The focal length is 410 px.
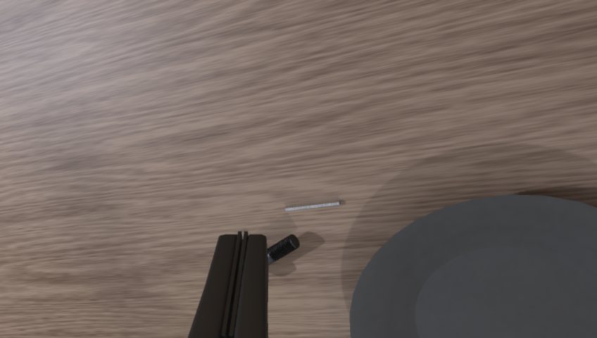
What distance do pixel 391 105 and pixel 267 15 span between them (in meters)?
0.084

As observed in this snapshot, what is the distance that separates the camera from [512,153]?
0.714 ft

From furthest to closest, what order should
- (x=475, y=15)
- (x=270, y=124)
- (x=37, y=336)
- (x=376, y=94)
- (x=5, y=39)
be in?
(x=37, y=336)
(x=5, y=39)
(x=270, y=124)
(x=376, y=94)
(x=475, y=15)

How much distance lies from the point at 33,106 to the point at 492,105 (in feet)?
0.963

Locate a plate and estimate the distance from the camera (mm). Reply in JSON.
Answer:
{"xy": [484, 273], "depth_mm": 240}

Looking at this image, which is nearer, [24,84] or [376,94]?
[376,94]

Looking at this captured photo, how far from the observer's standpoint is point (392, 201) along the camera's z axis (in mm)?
243

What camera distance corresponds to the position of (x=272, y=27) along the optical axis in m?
0.227

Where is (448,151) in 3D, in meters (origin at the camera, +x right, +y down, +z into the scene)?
(0.082, -0.010, 0.226)

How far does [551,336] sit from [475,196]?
0.320 feet

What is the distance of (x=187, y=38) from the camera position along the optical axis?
24.2cm

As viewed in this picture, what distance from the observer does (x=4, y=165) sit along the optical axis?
1.020ft

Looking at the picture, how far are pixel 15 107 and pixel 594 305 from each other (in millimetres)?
388

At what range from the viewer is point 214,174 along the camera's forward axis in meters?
0.268

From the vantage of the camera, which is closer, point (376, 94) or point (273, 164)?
point (376, 94)

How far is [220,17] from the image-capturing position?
0.233 metres

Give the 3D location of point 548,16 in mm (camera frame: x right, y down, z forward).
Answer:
(117, -72, 194)

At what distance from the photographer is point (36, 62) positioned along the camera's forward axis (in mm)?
273
